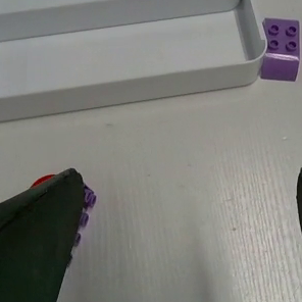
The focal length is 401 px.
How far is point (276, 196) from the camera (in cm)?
33.1
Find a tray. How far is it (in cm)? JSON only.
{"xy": [105, 89], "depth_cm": 32.8}
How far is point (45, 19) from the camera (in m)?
0.360
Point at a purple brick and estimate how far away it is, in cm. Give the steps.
Location: (282, 49)
Opposite edges: (279, 79), (282, 18)
Apparent span = √((282 − 279)² + (79 − 18)²) = 61 px
True span ≈ 5.8 cm
Distance = focal length × true span / apparent span = 401 × 5.8 / 61 = 38.1 cm
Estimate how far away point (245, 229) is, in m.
0.321
